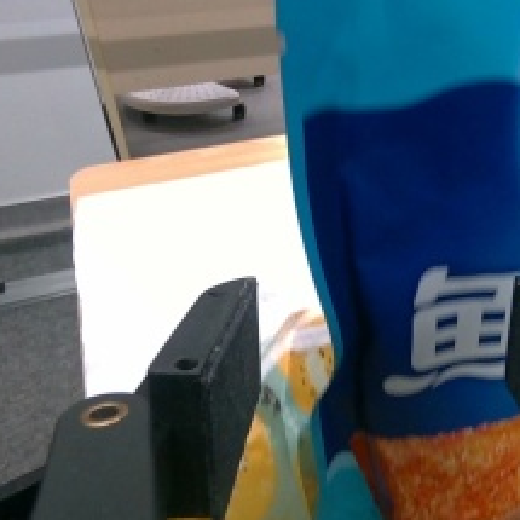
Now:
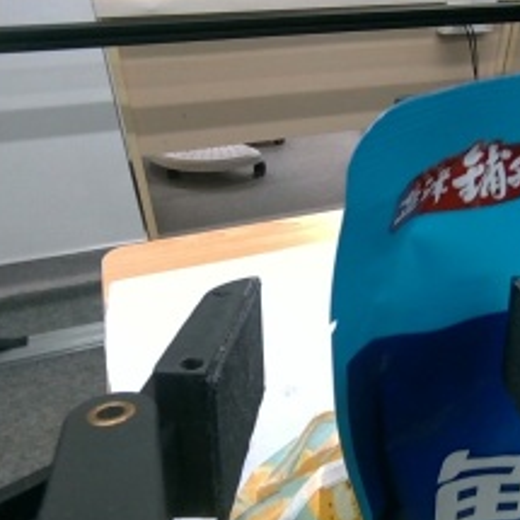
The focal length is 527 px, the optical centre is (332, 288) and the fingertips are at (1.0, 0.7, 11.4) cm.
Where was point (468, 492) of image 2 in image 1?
[447, 320]
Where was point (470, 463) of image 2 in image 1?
[450, 285]
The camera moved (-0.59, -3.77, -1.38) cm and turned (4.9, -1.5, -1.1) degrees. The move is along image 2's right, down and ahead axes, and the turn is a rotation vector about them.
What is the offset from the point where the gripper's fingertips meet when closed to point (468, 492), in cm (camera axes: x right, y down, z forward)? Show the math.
Same point in image 1: (447, 320)
Lens distortion: small
With the camera's turn undone = (447, 320) rotated by (-4.9, 1.5, 1.1) degrees = (462, 368)
Shift in y = 368 − 492 = -124 px
Pixels from centre = 368 − 288 = 80 px
Depth = (focal length × move down − pixels from centre × move ahead) ÷ shift = (527 × (-3.77) − 80 × (-1.38)) ÷ (-124) = (-1986.79 − (-110.4)) ÷ (-124) = -1876.39 ÷ (-124) = 15.1 cm
Right of the camera = (x − centre x) × depth ÷ focal length = (468 − 332) × 15.1 ÷ 527 = 3.9 cm
Down from the camera = (y − centre y) × depth ÷ focal length = (492 − 288) × 15.1 ÷ 527 = 5.8 cm
From the fingertips = (right, down, depth) − fingertips = (3.9, 5.8, 15.1) − (1.0, 0.7, 11.4) = (2.9, 5.1, 3.7) cm
Would the fingertips close on that exact spot? no
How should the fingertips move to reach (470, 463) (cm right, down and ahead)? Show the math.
Same point in image 1: (450, 285)
Lens distortion: small
With the camera's turn undone = (450, 285) rotated by (-4.9, 1.5, 1.1) degrees = (465, 333)
Shift in y = 333 − 463 = -130 px
Pixels from centre = 333 − 288 = 45 px
Depth = (focal length × move down − pixels from centre × move ahead) ÷ shift = (527 × (-3.77) − 45 × (-1.38)) ÷ (-130) = (-1986.79 − (-62.1)) ÷ (-130) = -1924.69 ÷ (-130) = 14.8 cm
Right of the camera = (x − centre x) × depth ÷ focal length = (470 − 332) × 14.8 ÷ 527 = 3.9 cm
Down from the camera = (y − centre y) × depth ÷ focal length = (463 − 288) × 14.8 ÷ 527 = 4.9 cm
From the fingertips = (right, down, depth) − fingertips = (3.9, 4.9, 14.8) − (1.0, 0.7, 11.4) = (2.9, 4.2, 3.4) cm
Would the fingertips close on that exact spot? no
